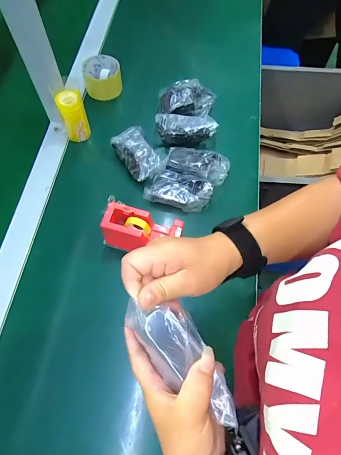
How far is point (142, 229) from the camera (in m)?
0.503
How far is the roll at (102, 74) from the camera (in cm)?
73.4
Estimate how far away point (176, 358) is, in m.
0.262
